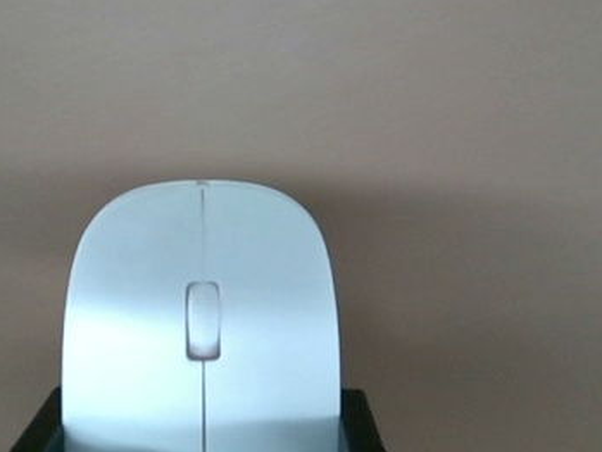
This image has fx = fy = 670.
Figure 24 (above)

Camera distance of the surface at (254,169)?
230 millimetres

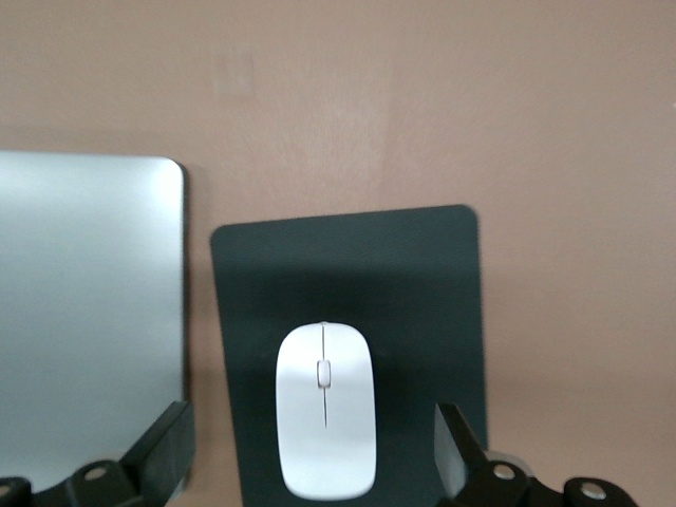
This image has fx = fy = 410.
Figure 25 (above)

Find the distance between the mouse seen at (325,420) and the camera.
231 millimetres

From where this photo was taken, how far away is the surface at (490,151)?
243 millimetres

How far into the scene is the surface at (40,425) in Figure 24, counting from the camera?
138 millimetres

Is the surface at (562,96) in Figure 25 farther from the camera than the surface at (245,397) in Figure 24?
yes

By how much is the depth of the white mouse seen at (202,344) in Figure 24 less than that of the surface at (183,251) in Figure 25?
103 millimetres

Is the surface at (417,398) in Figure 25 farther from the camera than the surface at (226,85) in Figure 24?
yes

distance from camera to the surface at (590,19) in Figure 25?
235 millimetres

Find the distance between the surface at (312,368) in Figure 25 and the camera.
229 millimetres

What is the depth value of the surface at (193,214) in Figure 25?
245 millimetres

